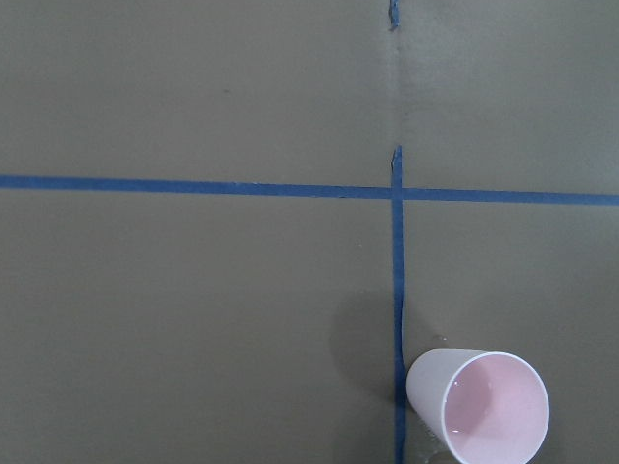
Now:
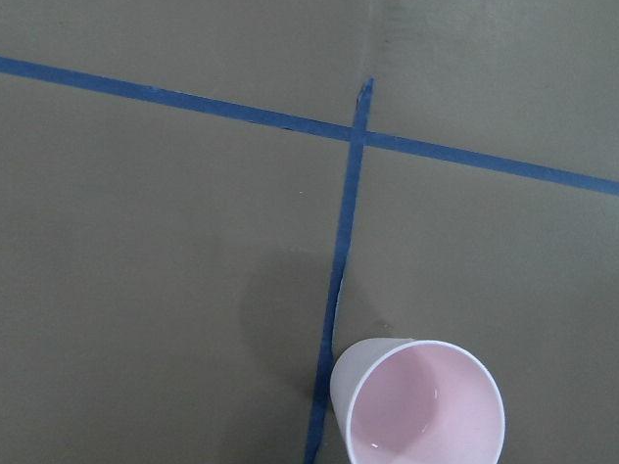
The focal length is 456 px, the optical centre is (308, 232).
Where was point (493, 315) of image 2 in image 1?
[520, 316]
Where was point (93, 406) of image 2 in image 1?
[234, 436]
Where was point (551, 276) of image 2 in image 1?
[560, 278]
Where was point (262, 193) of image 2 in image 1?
[332, 251]
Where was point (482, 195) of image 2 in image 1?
[498, 223]
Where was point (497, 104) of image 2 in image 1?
[498, 149]
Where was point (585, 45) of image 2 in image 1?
[560, 88]
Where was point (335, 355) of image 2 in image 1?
[406, 367]
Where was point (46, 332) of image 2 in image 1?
[190, 386]
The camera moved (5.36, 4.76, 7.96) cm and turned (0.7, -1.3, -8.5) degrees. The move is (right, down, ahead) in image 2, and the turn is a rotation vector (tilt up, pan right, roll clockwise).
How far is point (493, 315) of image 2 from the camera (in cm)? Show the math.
Same point in image 1: (520, 316)
Lens distortion: small
Corrected for the turn = (520, 316) rotated by (-0.7, 1.3, 8.5) degrees = (518, 354)
Shift in y = 354 - 315 = 39 px
Pixels from centre = 354 - 232 = 122 px
Depth = (focal length × move down - pixels from centre × move ahead) / shift = (456 × 4.76 - 122 × 7.96) / 39 = (2170.56 - 971.12) / 39 = 1199.44 / 39 = 30.8 cm
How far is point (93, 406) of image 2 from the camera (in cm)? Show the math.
Same point in image 1: (234, 436)
Lens distortion: small
Corrected for the turn = (234, 436) rotated by (-0.7, 1.3, 8.5) degrees = (214, 429)
Shift in x = 214 - 93 = 121 px
Pixels from centre = 214 - 308 = -94 px
Depth = (focal length × move right - pixels from centre × move ahead) / shift = (456 × 5.36 - (-94) × 7.96) / 121 = (2444.16 - (-748.24)) / 121 = 3192.4 / 121 = 26.4 cm
